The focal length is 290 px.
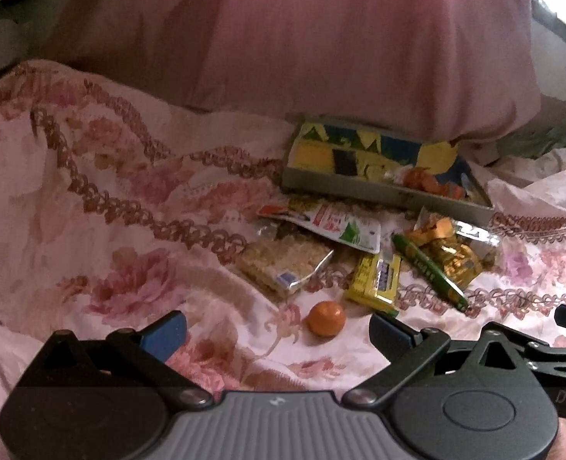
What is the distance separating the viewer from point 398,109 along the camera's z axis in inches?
24.31

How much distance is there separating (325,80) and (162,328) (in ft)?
2.31

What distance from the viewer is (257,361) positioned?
203 mm

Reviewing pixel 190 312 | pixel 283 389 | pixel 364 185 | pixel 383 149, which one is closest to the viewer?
pixel 283 389

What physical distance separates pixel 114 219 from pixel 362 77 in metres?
0.62

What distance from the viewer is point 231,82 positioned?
0.69 m

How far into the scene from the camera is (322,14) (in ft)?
1.82

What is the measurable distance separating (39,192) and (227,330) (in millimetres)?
323

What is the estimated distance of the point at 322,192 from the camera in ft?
1.43

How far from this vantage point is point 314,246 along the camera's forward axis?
32.8 cm

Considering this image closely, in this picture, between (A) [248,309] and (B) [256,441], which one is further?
(A) [248,309]

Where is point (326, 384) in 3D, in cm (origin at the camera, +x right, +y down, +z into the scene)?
(3.3, 11.4, 18.8)

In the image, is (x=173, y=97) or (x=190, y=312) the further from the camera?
(x=173, y=97)

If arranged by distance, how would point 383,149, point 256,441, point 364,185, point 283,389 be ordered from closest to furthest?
1. point 256,441
2. point 283,389
3. point 364,185
4. point 383,149

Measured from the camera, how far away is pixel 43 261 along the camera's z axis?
269 millimetres

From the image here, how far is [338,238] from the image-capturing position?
33.3 cm

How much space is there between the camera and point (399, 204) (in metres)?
0.40

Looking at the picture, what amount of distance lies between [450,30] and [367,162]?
0.38m

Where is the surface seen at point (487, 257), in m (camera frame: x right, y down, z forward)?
(0.292, 0.035, 0.331)

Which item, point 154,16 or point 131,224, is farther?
point 154,16

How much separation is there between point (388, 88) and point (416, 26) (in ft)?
0.60

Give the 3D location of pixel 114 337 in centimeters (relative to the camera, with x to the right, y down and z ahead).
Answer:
(-5.9, 3.7, 8.3)

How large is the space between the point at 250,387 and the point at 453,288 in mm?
250
